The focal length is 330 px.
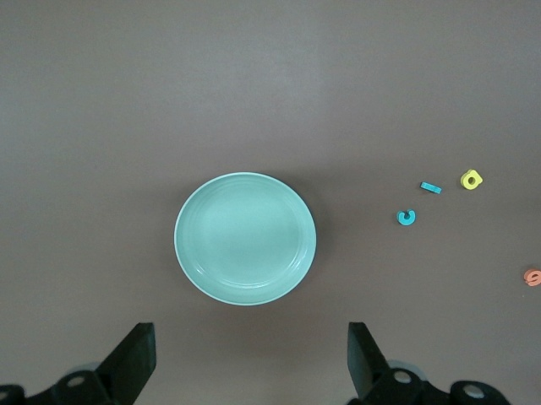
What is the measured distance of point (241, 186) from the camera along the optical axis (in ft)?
1.51

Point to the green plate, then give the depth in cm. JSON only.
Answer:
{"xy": [245, 238], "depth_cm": 48.0}

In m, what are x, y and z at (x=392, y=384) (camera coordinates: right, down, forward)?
(0.037, 0.055, 0.101)

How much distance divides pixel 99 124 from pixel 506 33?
21.71 inches

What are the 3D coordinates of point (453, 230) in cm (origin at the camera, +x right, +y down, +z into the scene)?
(27.1, 3.7, 48.9)

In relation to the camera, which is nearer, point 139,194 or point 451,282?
point 139,194

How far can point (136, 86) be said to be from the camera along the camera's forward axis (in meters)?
0.43

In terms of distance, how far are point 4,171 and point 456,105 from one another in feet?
2.07

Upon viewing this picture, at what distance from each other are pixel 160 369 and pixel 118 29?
0.51 meters

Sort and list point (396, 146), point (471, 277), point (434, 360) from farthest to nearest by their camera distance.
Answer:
point (434, 360) > point (471, 277) > point (396, 146)

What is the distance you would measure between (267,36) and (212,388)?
54.9cm

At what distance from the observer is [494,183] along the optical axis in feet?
1.55

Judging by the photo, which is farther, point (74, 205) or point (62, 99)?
point (74, 205)

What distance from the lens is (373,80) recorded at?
1.425 ft

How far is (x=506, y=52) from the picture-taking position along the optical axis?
0.43m

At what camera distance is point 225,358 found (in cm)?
53.3

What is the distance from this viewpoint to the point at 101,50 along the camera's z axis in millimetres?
416

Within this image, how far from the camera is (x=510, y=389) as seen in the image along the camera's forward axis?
0.56 metres
